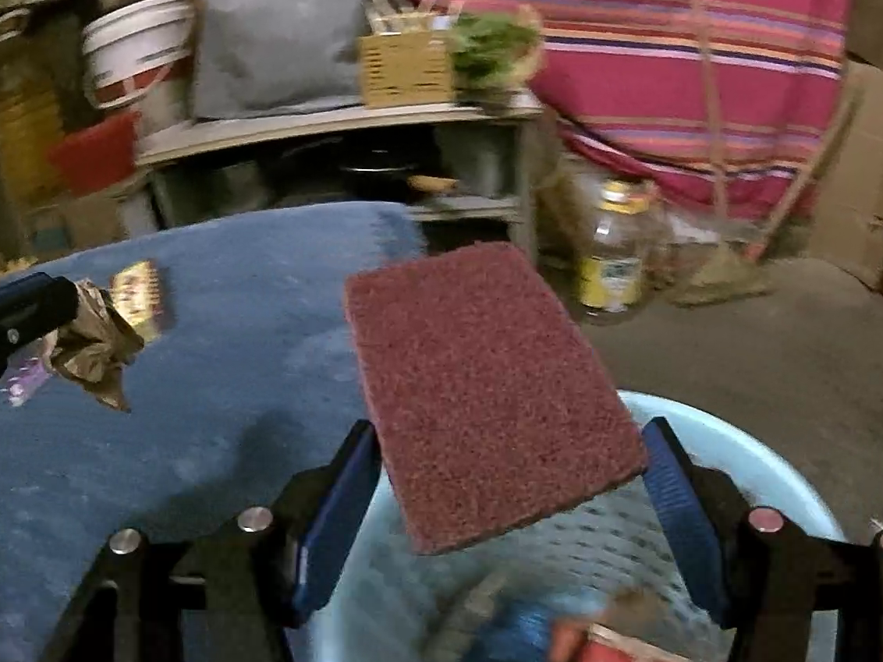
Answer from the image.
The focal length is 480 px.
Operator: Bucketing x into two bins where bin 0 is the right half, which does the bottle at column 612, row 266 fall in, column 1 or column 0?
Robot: Column 0
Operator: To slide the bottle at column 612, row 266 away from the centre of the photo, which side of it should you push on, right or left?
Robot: Left
